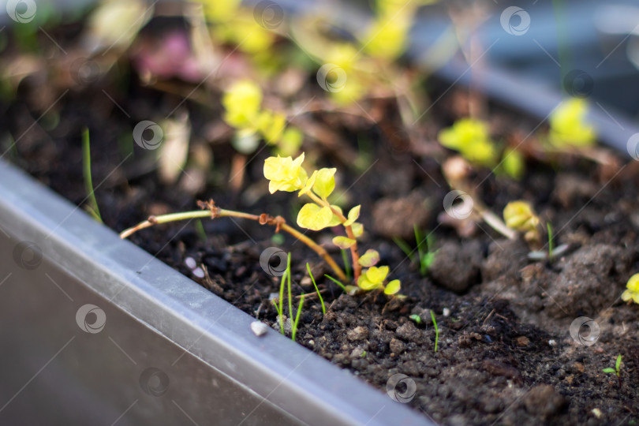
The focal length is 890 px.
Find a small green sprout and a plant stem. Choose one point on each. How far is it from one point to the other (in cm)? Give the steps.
Small green sprout: at (327, 216), depth ≈ 25.0 cm
Plant stem: at (240, 215), depth ≈ 26.5 cm
Difference in the image plane ≈ 2.6 cm
Depth difference = 26.5 - 25.0 = 1.5 cm
Straight-line distance = √(difference in the image plane² + depth difference²) = √(2.6² + 1.5²) = 3.0 cm
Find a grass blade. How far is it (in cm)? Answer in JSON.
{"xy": [88, 177], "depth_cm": 31.1}
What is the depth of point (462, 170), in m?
0.33
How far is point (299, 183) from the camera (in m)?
0.25
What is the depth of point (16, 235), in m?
0.28
